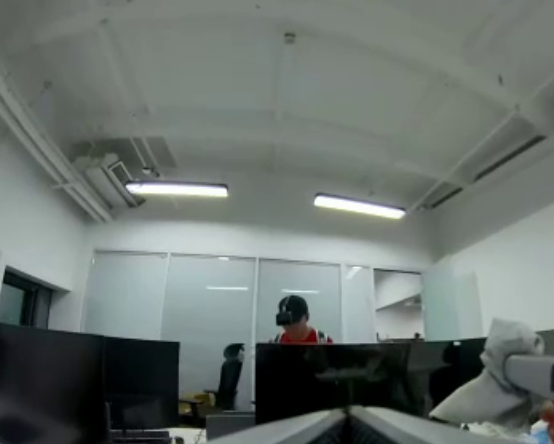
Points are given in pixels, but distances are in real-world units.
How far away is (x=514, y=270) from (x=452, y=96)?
2094 mm

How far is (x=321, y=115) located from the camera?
2788 mm

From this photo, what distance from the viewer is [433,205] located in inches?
150.25

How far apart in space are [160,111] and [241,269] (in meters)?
2.152

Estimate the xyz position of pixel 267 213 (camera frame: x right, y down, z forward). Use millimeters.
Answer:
(-138, -128, 3574)

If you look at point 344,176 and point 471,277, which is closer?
point 471,277

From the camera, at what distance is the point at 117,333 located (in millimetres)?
2705

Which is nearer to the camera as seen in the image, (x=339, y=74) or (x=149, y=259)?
(x=339, y=74)

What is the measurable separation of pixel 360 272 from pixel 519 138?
2860 mm

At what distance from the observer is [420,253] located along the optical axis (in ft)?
11.434

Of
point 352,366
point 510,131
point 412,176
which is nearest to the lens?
point 352,366

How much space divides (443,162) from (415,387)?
3432mm

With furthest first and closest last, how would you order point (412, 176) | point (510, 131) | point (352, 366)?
point (412, 176)
point (510, 131)
point (352, 366)

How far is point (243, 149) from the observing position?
11.156ft

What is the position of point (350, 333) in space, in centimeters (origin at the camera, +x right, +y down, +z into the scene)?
(94.3, 145.1, 282.7)

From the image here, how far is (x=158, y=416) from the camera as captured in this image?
2.490ft

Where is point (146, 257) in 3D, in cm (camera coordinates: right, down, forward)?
(-177.2, 40.3, 318.9)

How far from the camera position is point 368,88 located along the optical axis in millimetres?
2353

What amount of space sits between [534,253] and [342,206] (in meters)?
2.294

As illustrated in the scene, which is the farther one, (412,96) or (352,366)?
(412,96)

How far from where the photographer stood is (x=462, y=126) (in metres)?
2.399

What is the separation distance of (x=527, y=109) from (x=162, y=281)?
14.975 ft

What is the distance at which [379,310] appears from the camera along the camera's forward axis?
3.048 metres
